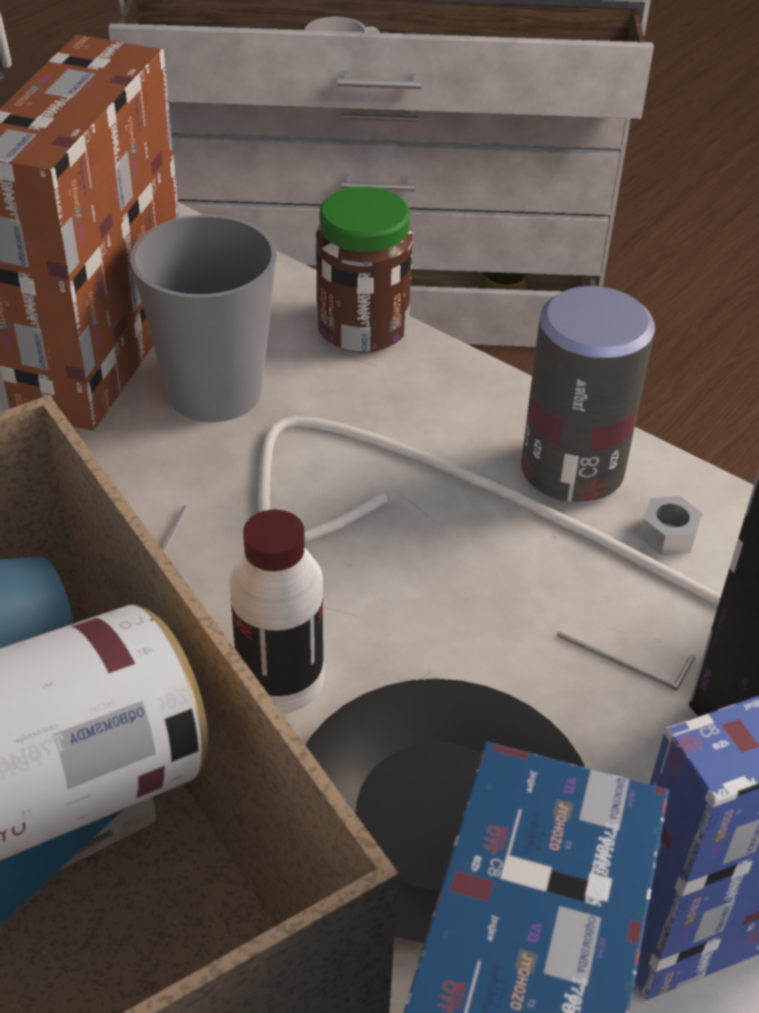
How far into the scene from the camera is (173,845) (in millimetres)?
664

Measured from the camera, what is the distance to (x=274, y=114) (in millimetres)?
2115

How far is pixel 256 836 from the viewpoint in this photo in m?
0.600

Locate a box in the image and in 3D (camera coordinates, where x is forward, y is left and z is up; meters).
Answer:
[80,223], at (0.797, 0.175, 0.166)

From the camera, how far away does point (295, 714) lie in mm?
725

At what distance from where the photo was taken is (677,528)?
808 mm

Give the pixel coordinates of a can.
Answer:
(585, 393)

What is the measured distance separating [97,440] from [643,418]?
1.501 meters

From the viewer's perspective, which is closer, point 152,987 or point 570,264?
point 152,987

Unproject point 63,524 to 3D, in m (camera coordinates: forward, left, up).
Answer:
(0.695, 0.161, -0.009)

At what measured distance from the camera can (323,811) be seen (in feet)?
1.636

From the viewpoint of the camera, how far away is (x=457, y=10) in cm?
202.3

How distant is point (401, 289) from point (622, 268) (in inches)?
67.47

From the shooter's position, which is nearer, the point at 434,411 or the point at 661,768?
the point at 661,768

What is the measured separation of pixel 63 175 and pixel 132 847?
1.214ft

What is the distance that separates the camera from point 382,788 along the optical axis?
68.8 centimetres

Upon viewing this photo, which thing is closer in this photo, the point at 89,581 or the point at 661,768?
the point at 661,768

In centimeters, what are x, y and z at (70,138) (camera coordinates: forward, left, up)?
(77.3, 17.5, 20.9)

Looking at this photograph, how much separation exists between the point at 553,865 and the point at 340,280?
1.828ft
